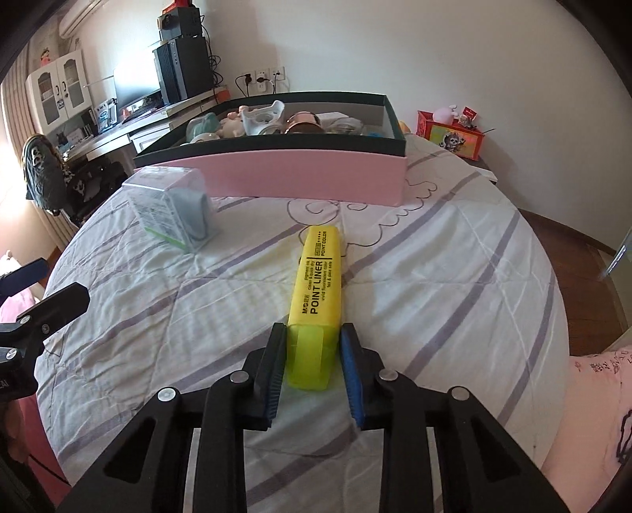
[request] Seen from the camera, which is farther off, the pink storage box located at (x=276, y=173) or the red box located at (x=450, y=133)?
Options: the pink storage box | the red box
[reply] the red box
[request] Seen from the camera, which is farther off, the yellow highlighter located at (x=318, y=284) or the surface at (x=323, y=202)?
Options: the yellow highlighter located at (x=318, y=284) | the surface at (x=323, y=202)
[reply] the surface at (x=323, y=202)
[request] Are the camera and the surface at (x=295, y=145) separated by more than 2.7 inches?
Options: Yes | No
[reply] Yes
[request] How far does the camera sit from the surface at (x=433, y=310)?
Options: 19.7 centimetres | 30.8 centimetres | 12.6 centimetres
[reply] 12.6 centimetres
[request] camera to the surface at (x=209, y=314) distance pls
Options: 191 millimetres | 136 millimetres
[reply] 136 millimetres
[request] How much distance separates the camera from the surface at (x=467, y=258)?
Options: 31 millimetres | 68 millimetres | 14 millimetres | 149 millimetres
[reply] 149 millimetres
